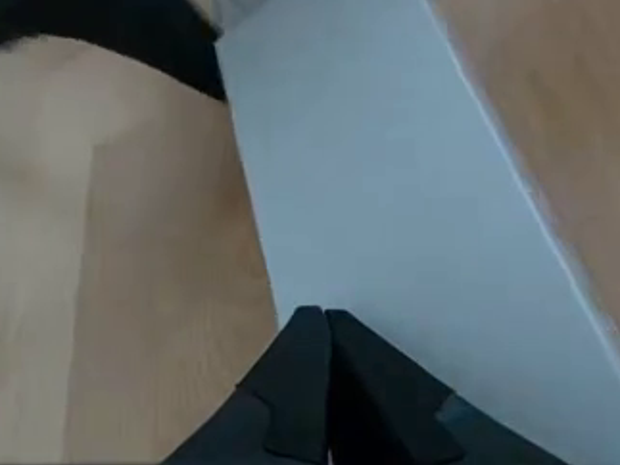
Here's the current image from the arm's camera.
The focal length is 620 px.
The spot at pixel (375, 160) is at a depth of 4.5 in.
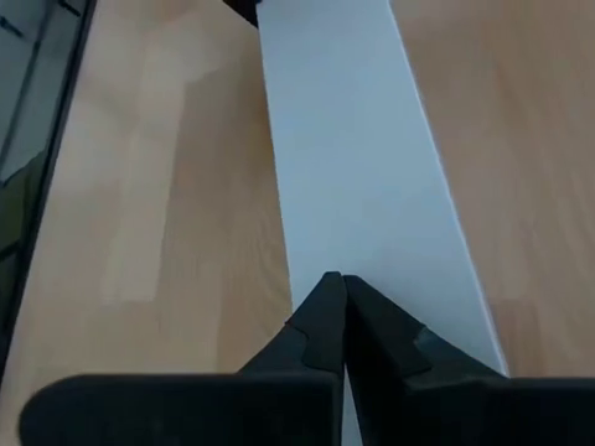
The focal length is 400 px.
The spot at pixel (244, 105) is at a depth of 9.3 in.
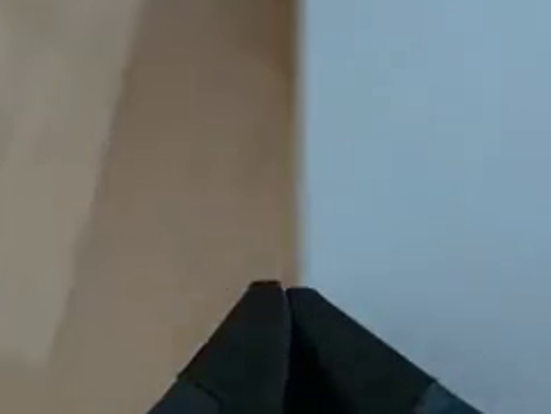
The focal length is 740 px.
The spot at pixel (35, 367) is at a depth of 8.9 in.
